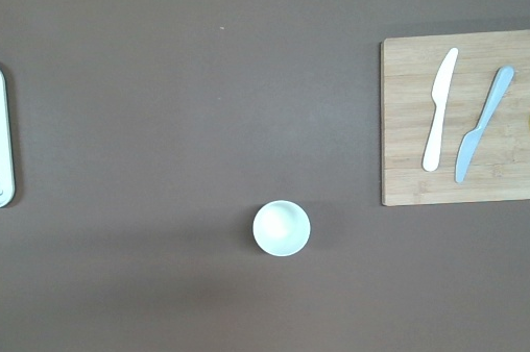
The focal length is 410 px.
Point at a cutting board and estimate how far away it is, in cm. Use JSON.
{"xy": [483, 137], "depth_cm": 59.5}
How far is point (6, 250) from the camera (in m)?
0.638
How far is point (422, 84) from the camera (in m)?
0.585
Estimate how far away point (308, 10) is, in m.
0.577
